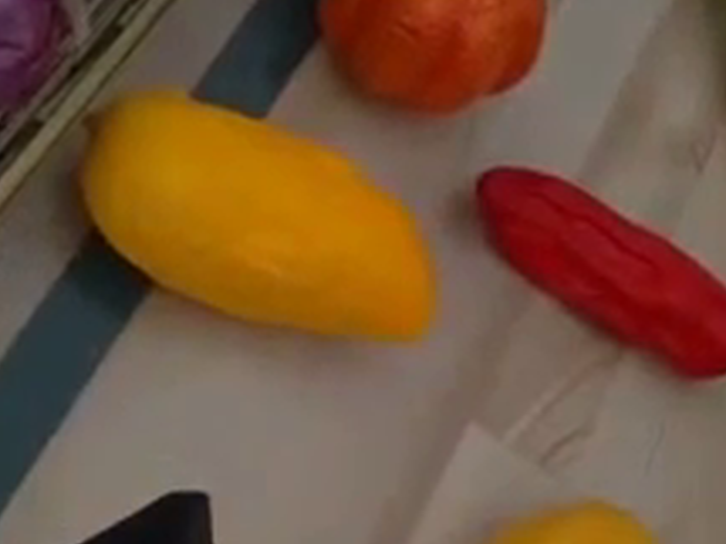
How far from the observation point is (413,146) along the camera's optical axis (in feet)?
1.347

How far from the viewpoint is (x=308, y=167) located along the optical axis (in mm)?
332

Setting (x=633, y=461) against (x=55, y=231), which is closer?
(x=55, y=231)

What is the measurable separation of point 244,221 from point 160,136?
0.112 ft

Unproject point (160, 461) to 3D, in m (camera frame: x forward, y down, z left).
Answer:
(0.339, 0.059, 0.063)

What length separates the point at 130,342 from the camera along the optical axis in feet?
1.131

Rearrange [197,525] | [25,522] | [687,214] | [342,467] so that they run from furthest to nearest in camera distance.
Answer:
[687,214] > [342,467] > [25,522] > [197,525]

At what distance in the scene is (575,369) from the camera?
0.417 metres

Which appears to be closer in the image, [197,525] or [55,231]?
[197,525]

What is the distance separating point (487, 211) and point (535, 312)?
0.143 feet

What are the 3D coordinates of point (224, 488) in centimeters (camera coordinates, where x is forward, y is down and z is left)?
(34.6, 6.9, 4.4)

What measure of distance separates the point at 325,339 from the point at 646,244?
0.431ft

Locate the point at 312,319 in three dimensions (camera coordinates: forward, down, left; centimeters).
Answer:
(33.8, 1.5, 1.5)

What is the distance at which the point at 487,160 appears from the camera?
0.424 meters

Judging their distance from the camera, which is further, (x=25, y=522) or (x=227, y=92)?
(x=227, y=92)

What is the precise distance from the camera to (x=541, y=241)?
0.404 m

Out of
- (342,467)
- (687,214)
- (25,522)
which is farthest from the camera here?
(687,214)

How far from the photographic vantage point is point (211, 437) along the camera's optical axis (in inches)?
13.71

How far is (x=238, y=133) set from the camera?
0.329 meters

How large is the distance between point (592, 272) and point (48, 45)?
214 millimetres

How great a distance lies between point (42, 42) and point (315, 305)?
10.8 centimetres

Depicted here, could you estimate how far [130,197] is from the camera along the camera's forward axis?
12.51 inches

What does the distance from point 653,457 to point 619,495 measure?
2.3 centimetres
